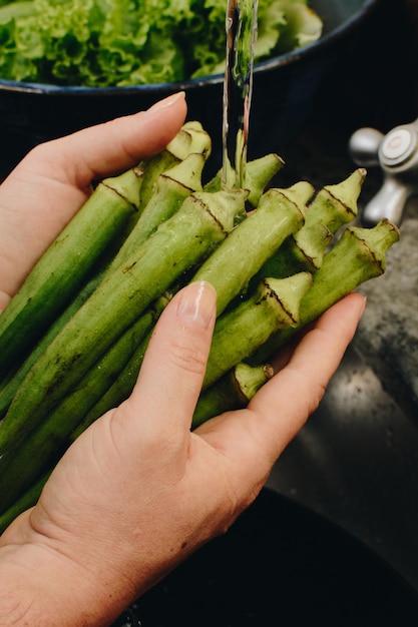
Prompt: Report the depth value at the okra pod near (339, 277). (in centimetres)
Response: Approximately 35.9 centimetres.

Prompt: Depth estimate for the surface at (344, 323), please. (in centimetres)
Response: The camera is 37.0 centimetres from the surface at (344, 323).

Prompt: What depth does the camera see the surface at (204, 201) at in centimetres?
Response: The depth is 33.1 centimetres.

